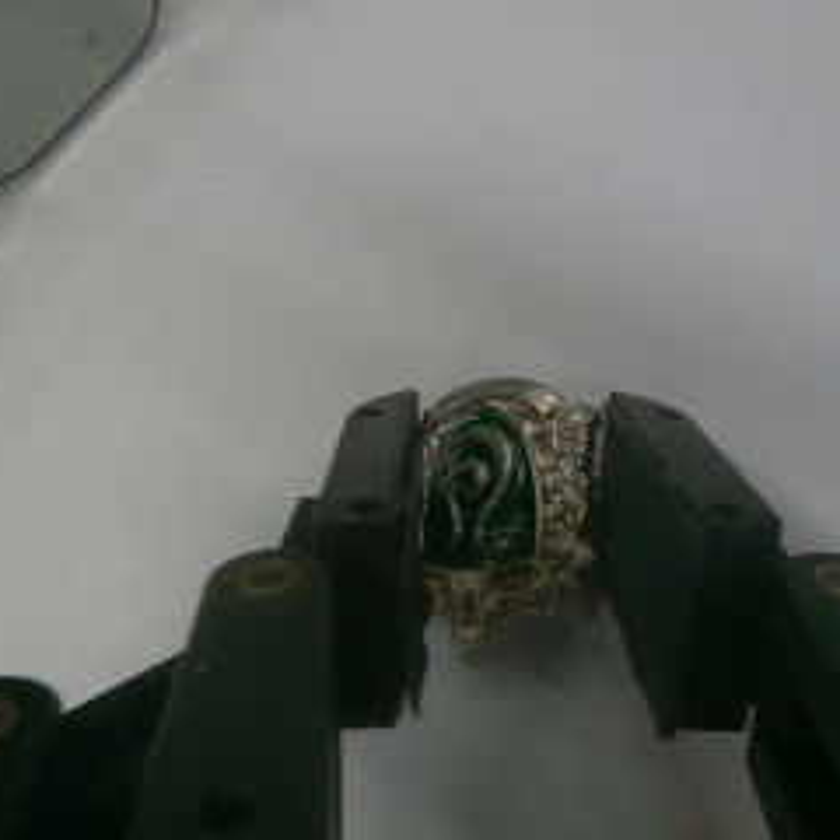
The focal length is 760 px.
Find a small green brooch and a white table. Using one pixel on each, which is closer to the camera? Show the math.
Small green brooch: pixel (498, 502), depth ~ 9.0 cm
White table: pixel (831, 211), depth ~ 13.3 cm
Compare the depths: 9.0 < 13.3
Answer: small green brooch
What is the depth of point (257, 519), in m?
0.12
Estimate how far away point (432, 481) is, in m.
0.09
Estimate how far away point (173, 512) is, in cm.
12.1
